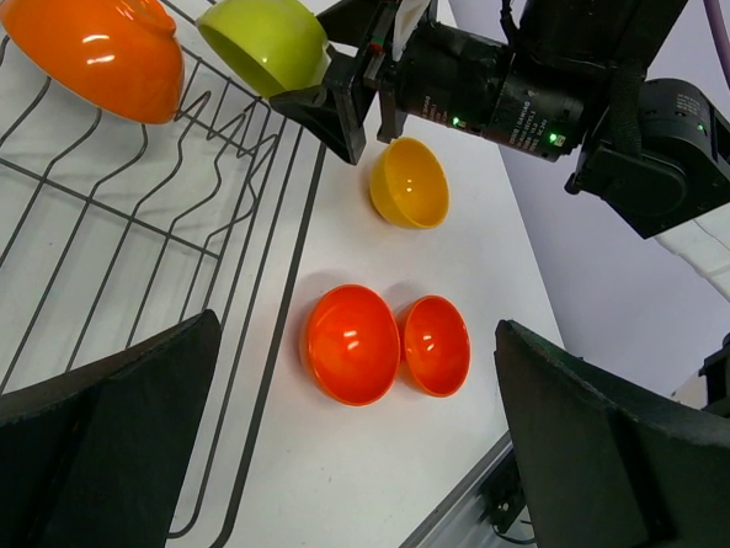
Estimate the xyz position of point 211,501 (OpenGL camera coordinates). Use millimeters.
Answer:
(-124, -183, -388)

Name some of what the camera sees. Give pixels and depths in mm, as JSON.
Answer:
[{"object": "bench", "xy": [475, 254], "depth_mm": 716}]

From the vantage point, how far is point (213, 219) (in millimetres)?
438

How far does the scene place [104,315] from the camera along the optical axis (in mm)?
361

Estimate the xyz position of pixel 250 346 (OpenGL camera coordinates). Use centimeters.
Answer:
(-10.3, -6.5, -43.8)

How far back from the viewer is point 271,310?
460mm

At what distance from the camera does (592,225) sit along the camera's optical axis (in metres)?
0.798

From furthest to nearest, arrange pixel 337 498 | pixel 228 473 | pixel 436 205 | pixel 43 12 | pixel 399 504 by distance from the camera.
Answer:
pixel 436 205 > pixel 399 504 > pixel 337 498 > pixel 228 473 > pixel 43 12

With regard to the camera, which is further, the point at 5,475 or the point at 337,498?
the point at 337,498

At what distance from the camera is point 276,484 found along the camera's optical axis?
16.89 inches

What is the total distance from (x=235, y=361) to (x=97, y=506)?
1.132ft

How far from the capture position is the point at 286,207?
0.496m

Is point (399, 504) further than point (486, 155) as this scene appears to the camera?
No

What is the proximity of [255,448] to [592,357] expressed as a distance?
2.216ft

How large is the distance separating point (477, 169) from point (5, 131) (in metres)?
0.612

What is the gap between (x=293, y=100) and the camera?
1.060 ft

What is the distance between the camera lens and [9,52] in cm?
35.4

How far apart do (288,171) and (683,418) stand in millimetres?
467
